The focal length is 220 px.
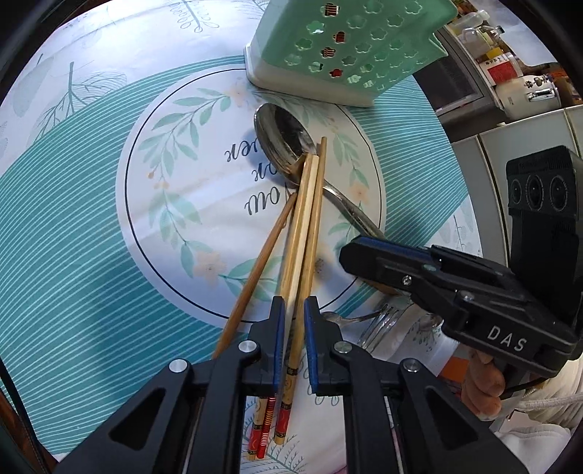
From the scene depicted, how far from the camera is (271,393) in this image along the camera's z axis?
2.54 inches

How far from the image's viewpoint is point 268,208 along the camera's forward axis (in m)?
0.149

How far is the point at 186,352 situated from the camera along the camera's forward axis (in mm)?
121

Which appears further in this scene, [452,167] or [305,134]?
[452,167]

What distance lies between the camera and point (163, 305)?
118 mm

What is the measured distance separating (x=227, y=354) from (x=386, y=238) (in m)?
0.169

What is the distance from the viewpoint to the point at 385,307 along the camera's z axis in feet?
0.597

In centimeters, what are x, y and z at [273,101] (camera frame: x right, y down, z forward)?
(-1.3, -11.7, 15.4)

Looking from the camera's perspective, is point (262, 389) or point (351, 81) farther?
point (351, 81)

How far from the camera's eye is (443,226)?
0.241 m

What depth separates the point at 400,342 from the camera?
178mm

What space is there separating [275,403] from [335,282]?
0.103 m

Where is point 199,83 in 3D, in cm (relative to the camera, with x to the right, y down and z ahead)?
(-7.0, -12.6, 12.9)

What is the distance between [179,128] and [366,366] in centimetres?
16.9

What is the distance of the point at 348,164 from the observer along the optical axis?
7.06 inches

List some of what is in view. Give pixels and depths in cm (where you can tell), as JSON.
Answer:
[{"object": "green perforated holder", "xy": [346, 43]}, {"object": "worktop", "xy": [73, 226]}, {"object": "steel spoon", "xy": [282, 136], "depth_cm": 13.1}]

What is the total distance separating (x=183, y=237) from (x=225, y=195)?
0.123 ft

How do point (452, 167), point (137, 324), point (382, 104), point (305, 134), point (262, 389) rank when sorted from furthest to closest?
point (452, 167) > point (382, 104) > point (305, 134) > point (137, 324) > point (262, 389)
